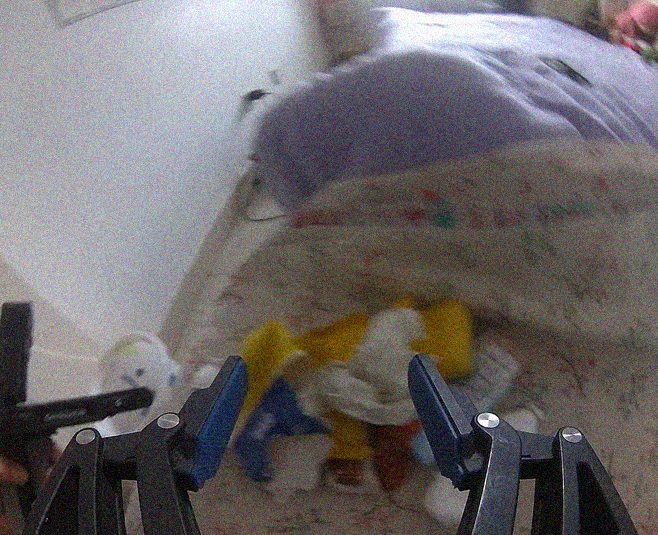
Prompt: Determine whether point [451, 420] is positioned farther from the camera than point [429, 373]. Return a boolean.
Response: False

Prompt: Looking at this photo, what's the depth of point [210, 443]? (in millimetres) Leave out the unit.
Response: 60

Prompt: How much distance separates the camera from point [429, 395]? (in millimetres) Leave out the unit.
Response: 79

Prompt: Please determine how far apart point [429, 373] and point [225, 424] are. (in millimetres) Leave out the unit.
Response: 78

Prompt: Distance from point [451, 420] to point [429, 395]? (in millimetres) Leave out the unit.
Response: 16

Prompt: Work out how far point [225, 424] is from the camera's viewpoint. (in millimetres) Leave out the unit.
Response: 75

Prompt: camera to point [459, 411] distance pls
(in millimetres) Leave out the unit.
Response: 66

